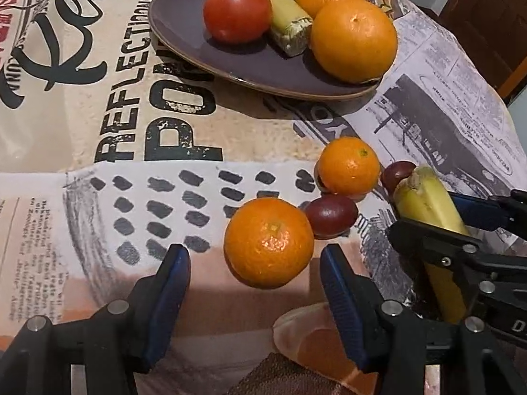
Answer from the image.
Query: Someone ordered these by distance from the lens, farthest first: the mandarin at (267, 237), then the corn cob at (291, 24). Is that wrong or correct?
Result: wrong
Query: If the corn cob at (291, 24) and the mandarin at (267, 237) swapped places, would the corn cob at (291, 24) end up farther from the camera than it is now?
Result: no
